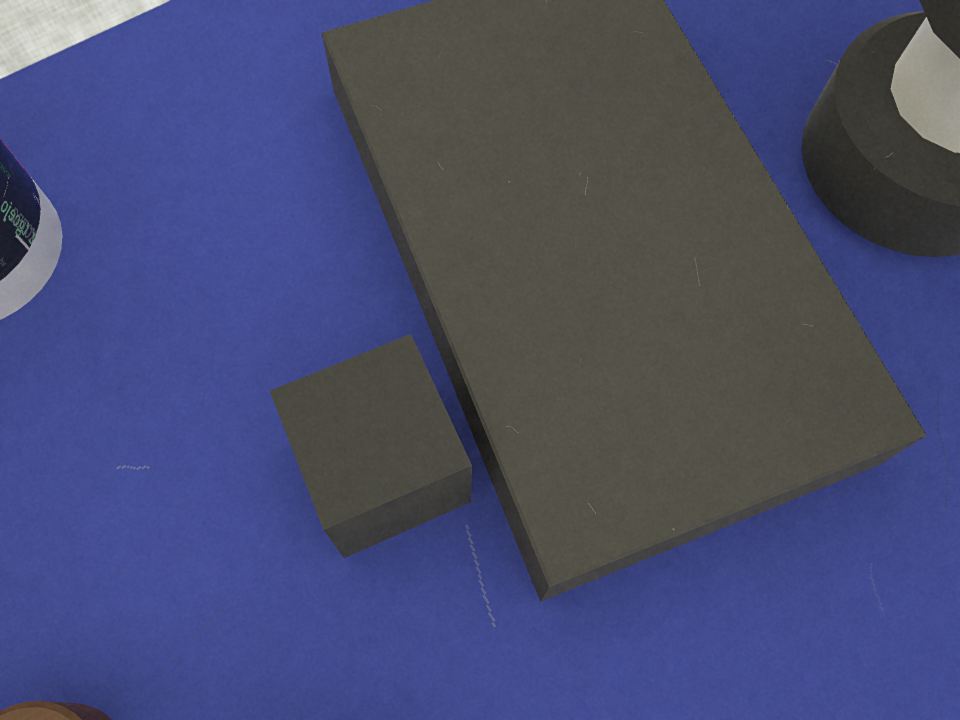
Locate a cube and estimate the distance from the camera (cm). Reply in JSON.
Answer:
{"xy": [374, 445], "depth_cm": 20.7}

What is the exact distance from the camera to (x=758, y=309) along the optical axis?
23.1 centimetres

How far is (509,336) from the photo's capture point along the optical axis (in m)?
0.23

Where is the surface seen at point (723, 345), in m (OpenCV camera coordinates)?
(0.062, -0.004, 0.227)

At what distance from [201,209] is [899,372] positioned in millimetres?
212

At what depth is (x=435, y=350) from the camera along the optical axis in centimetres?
25.6

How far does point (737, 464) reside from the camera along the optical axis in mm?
215

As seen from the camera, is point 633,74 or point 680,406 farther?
point 633,74

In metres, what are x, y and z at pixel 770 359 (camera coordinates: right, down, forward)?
(0.074, 0.000, 0.226)

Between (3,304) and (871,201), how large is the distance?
24.9 cm

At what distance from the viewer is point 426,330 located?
0.26m

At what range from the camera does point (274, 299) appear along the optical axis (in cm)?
26.1

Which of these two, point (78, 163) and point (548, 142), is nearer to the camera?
point (548, 142)

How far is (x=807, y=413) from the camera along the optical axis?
221mm

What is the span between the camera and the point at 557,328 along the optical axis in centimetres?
22.8

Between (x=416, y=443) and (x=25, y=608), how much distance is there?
0.367 feet

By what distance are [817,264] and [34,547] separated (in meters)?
0.22
